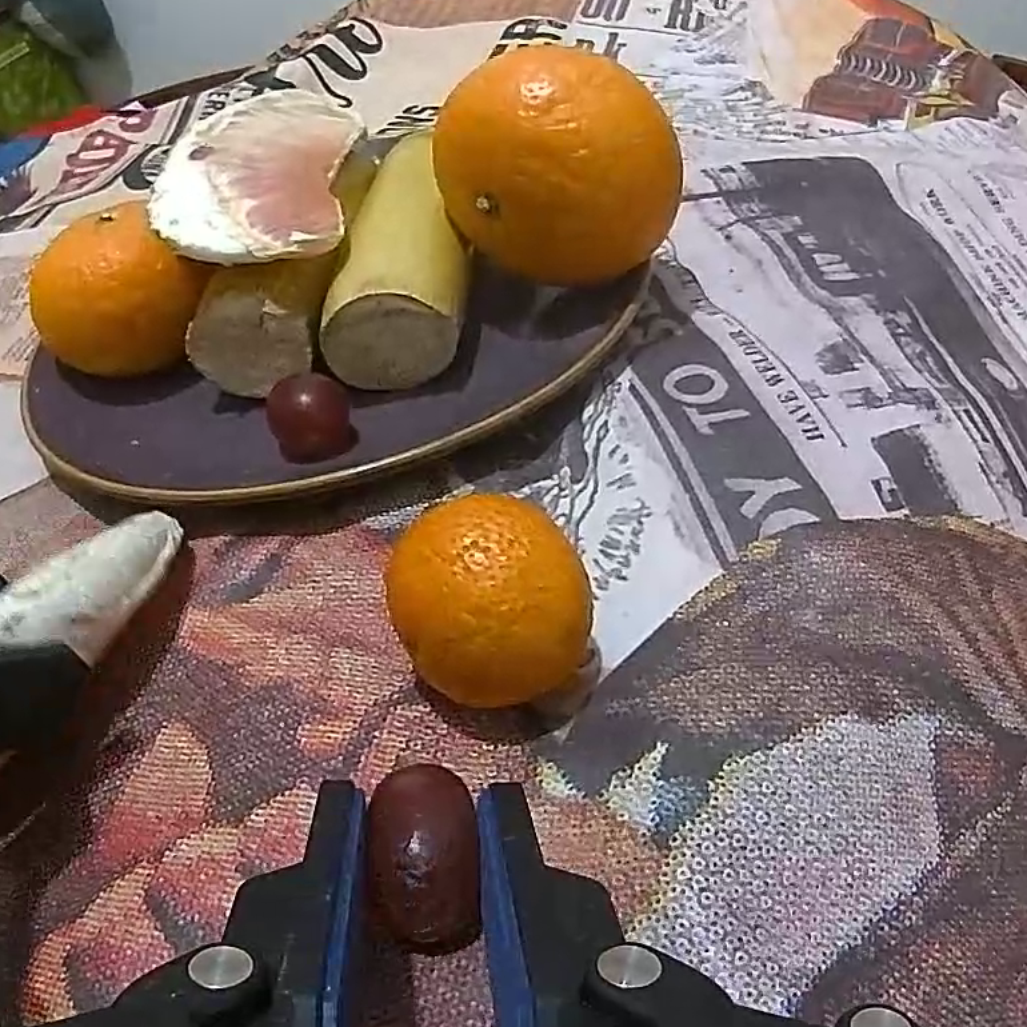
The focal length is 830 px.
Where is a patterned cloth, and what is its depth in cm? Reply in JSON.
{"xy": [967, 395], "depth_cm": 17.9}
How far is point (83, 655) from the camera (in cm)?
14.7
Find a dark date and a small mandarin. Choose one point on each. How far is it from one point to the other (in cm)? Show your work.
Dark date: at (422, 855), depth: about 11.6 cm
Small mandarin: at (487, 602), depth: about 13.0 cm
Gap in the image plane: about 3.8 cm
Depth gap = 13.0 - 11.6 = 1.4 cm
Total distance = sqrt(gap in the image plane^2 + depth gap^2) = sqrt(3.8^2 + 1.4^2) = 4.0 cm
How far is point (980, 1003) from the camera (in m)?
0.10
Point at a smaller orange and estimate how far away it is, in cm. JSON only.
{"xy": [115, 295], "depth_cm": 21.1}
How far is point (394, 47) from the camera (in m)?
0.47
